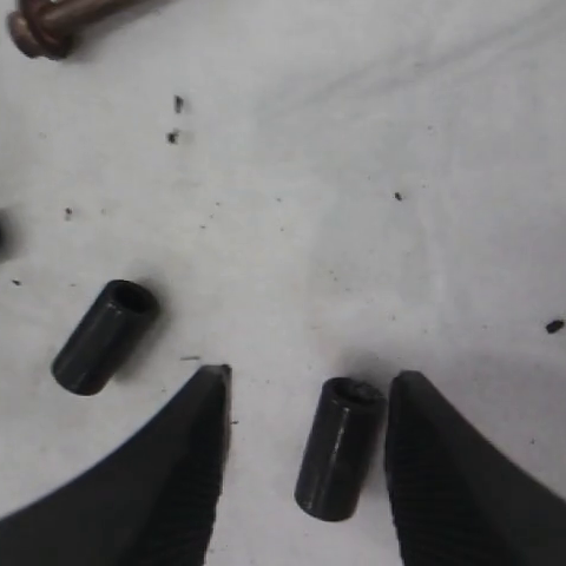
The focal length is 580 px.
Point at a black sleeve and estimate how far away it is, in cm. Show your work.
Position in the image: (339, 451)
Endpoints: (319, 519), (358, 381)
Span in the image = √((358 − 319)² + (519 − 381)²) = 143 px
Actual span ≈ 3.8 cm
Depth = focal length × actual span ÷ span in the image = 580 × 3.8 ÷ 143 = 15.4 cm
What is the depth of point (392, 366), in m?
0.158
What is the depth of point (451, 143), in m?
0.146
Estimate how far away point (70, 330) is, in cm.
19.5
